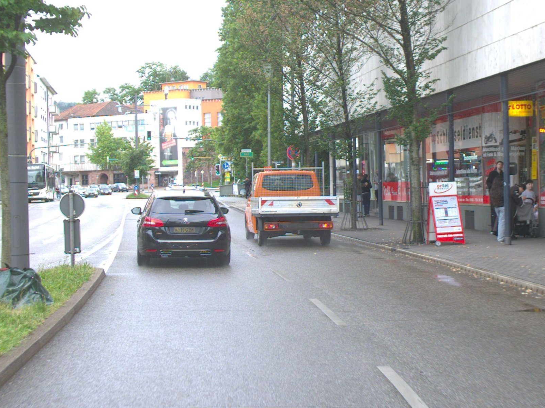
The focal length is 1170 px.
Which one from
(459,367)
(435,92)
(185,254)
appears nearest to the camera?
(459,367)

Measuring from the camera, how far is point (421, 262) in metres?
23.3

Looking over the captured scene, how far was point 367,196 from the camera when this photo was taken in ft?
141

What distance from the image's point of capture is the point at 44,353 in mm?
10519

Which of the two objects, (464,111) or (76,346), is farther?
(464,111)

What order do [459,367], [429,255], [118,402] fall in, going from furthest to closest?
[429,255] → [459,367] → [118,402]

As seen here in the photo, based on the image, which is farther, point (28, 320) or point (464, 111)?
point (464, 111)

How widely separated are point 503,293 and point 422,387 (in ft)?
26.0

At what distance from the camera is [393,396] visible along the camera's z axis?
874cm

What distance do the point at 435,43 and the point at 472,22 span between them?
3.68 meters

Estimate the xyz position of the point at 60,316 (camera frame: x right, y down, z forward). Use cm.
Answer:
(-230, 122, 1267)

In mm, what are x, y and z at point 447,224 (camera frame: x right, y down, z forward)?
(3969, 470, 26513)

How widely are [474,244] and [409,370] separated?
1687cm

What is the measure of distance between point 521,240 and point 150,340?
1558 centimetres

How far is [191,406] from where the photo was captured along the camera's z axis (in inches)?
320

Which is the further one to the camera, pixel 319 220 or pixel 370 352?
pixel 319 220

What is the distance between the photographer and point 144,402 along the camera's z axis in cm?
836

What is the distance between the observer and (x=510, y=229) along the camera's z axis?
26667 mm

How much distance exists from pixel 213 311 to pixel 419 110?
1478 cm

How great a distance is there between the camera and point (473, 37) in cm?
2803

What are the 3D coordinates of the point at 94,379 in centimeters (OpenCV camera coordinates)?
(-143, 140, 935)

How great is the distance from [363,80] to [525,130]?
445 inches

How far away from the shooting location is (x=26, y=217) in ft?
48.7
